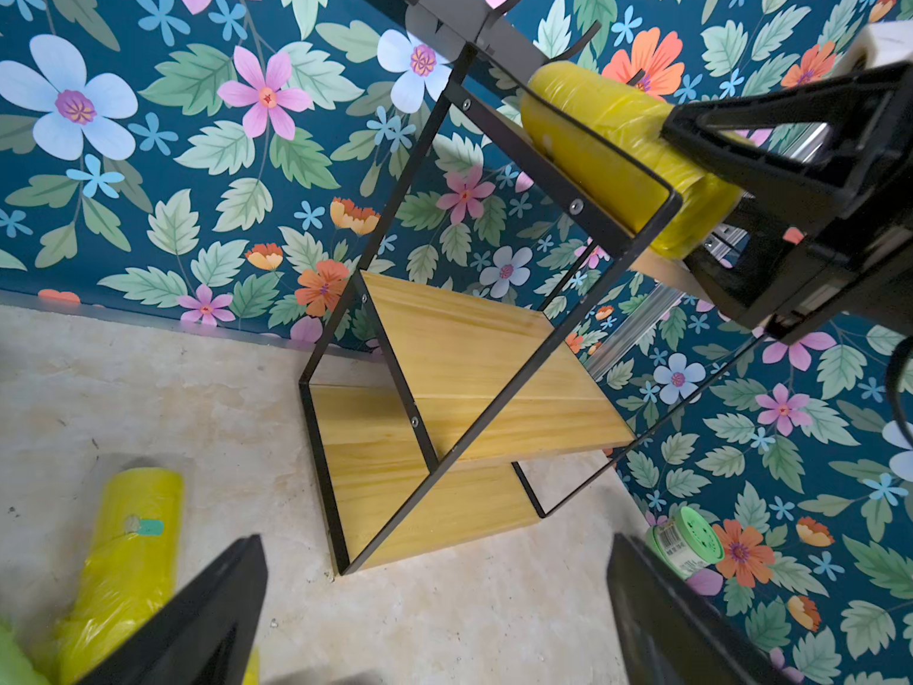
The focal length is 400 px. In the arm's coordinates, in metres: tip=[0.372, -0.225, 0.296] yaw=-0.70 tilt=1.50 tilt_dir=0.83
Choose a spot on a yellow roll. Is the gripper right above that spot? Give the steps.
Yellow roll: pixel (624, 114)
Going straight down, the gripper lands: below the image
Gap right in the image: about 0.041 m
Gap up in the image: about 0.176 m
Image right, in the arm's axes = (cos(yaw), sin(yaw)) = (cos(-0.70), sin(-0.70)) = (0.765, -0.644)
Image up, in the arm's axes = (-sin(yaw), cos(yaw)) = (0.644, 0.765)
Move = gap right * image right + gap up * image up = 0.041 * (0.765, -0.644) + 0.176 * (0.644, 0.765) = (0.145, 0.108) m
Goal = tip + move = (0.372, -0.225) + (0.145, 0.108) = (0.517, -0.117) m
Length of the move = sqrt(0.145^2 + 0.108^2) = 0.181 m
Lined up (within 0.02 m)? 0.181 >= 0.02, so no
